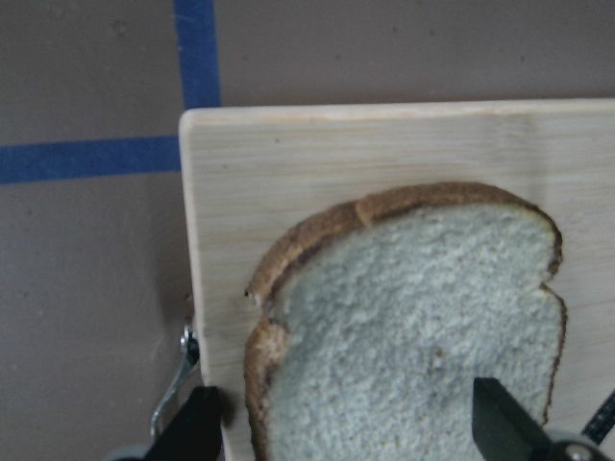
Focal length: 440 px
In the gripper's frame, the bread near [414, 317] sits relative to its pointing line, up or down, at 3.6 cm up.
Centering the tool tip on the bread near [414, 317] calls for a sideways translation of 1.9 cm right.
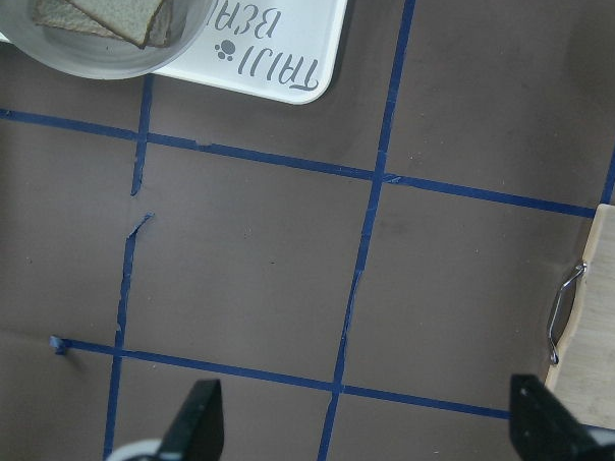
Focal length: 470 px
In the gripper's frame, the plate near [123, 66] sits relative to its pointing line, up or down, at 16.4 cm up.
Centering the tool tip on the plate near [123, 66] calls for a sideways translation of 18.8 cm left.
